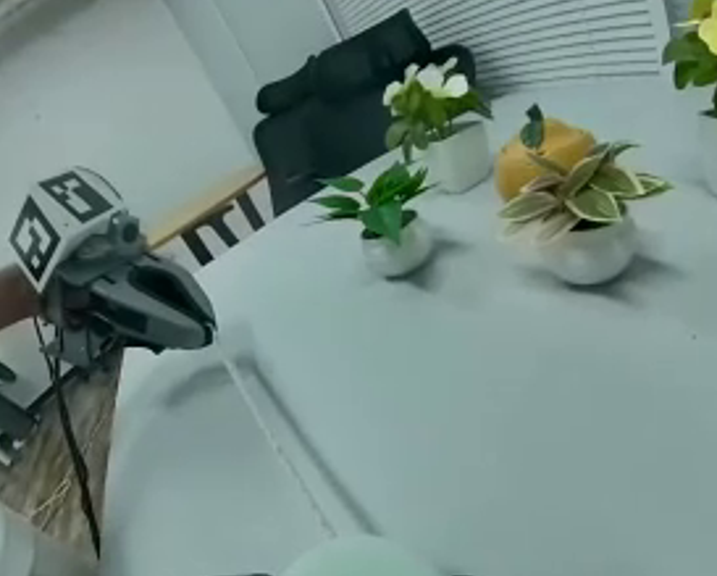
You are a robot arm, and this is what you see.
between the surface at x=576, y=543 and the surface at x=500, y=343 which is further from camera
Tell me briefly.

The surface at x=500, y=343, by depth.

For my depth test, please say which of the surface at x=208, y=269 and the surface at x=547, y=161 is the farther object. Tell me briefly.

The surface at x=208, y=269.

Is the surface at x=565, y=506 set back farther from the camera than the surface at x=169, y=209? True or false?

False

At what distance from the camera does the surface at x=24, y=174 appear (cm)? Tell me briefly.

About 285.5cm from the camera.

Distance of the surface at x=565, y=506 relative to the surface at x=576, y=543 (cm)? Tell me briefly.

Estimated: 1.7cm.

